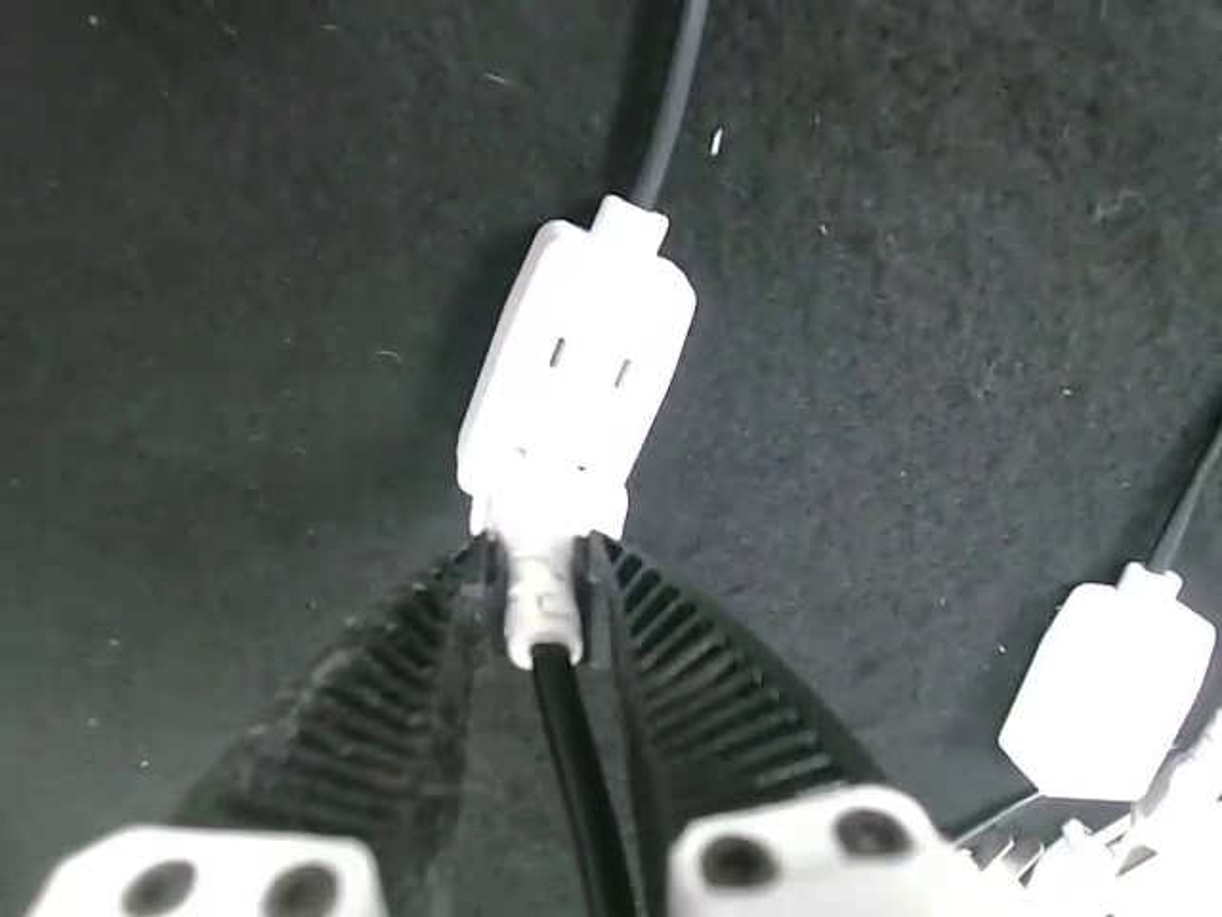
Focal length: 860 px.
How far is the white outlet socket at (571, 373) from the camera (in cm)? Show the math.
Actual size ≈ 3.1 cm
Opposite edges: (492, 345), (659, 405)
Apparent size = sqrt((659 - 492)^2 + (405 - 345)^2) = 177 px
Depth = focal length * actual size / apparent size = 860 * 3.1 / 177 = 15.1 cm
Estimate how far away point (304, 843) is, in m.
0.075
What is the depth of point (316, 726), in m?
0.090
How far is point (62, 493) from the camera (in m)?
0.165
